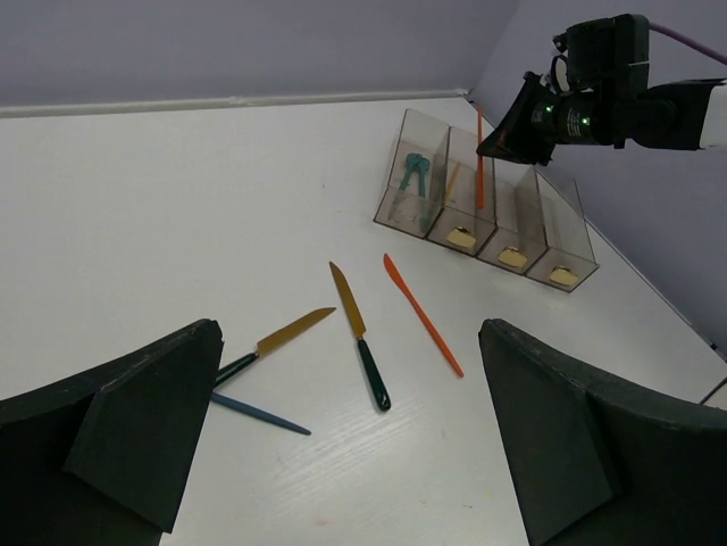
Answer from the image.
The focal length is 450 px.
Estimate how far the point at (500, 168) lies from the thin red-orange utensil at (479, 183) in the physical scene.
0.070 m
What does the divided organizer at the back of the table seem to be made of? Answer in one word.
Plastic
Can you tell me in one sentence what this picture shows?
A robot arm holds an orange utensil over a clear divided organizer on a white table, where several knives and utensils lie, with dark gripper fingers in the foreground.
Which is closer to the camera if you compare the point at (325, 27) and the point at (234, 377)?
the point at (234, 377)
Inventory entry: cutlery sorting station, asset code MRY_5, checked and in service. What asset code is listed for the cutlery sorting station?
MRY_5
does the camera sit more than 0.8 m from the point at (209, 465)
no
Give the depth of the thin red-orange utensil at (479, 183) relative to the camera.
0.736 m
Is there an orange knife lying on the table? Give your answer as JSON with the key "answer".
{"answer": "yes"}
